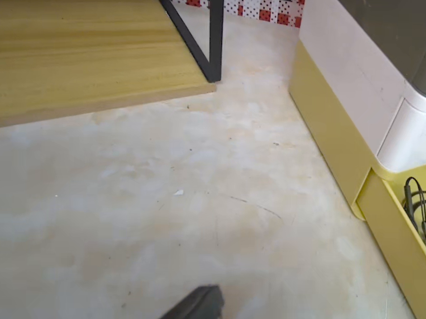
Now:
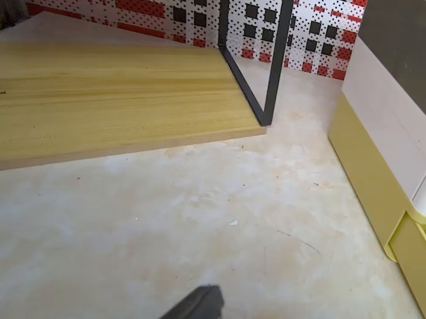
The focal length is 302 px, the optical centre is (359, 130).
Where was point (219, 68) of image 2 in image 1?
[156, 17]
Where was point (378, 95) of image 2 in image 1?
[337, 39]
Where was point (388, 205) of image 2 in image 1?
[353, 161]
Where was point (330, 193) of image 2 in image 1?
[292, 153]
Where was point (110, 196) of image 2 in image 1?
[20, 172]
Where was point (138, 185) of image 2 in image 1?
[57, 157]
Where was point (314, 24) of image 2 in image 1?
out of view
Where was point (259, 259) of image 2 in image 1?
[209, 230]
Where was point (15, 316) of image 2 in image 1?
out of view
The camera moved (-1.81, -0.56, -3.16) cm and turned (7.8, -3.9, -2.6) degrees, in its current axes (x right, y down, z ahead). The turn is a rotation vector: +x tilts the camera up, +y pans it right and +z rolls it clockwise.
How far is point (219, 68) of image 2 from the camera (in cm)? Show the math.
In image 1: (156, 17)
Lens distortion: small, but non-square pixels can throw off triangulation
Depth by eye ≈ 45.2 cm
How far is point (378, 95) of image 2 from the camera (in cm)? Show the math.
In image 1: (337, 39)
Lens distortion: small, but non-square pixels can throw off triangulation
Depth by eye ≈ 31.2 cm
